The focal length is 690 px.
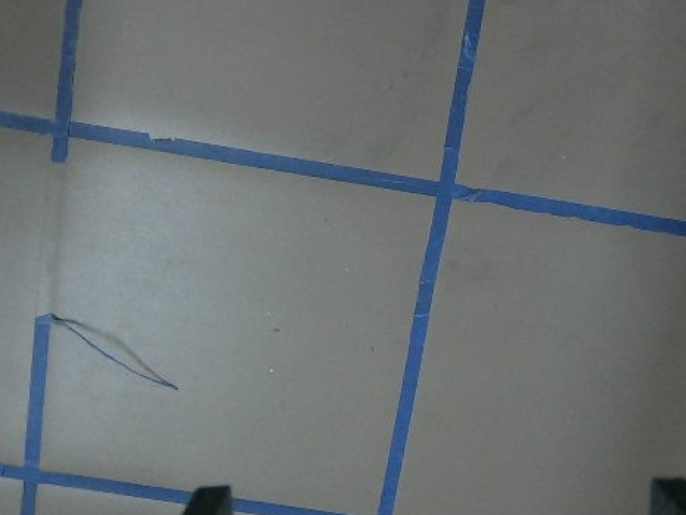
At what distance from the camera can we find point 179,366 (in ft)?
1.54

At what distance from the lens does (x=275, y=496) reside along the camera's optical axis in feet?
1.59

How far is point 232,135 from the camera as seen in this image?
44.0 centimetres

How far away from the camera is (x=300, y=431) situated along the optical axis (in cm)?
47.5

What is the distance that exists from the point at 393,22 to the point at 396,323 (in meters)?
0.19

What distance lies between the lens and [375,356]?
46.2 centimetres

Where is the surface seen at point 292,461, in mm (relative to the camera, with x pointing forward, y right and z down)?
(479, -34, 141)

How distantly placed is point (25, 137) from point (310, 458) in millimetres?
280

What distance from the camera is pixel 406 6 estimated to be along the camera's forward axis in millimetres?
421

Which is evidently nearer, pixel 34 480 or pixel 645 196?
pixel 645 196

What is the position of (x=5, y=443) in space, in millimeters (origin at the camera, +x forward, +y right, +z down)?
(486, -231, 127)

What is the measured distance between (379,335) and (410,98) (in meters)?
0.16

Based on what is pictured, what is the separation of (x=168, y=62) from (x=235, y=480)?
0.926 feet

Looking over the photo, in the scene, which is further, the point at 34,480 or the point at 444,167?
the point at 34,480

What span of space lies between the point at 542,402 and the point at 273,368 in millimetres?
184

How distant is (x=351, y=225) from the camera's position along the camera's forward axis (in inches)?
17.59

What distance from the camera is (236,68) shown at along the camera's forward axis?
17.03 inches

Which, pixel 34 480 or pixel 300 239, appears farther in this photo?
pixel 34 480

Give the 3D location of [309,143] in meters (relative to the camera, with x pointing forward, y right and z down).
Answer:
(0.439, -0.021, -0.072)

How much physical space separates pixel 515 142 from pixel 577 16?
0.279 ft

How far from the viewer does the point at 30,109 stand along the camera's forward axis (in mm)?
444
